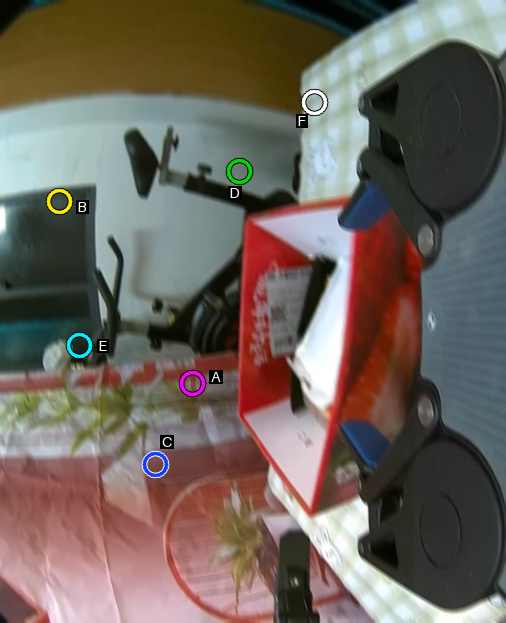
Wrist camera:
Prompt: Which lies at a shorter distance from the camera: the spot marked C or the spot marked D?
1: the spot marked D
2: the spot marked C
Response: 2: the spot marked C

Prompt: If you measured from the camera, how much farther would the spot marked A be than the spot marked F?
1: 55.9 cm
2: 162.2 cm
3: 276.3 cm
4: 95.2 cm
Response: 1: 55.9 cm

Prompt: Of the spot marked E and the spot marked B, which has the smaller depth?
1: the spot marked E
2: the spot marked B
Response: 2: the spot marked B

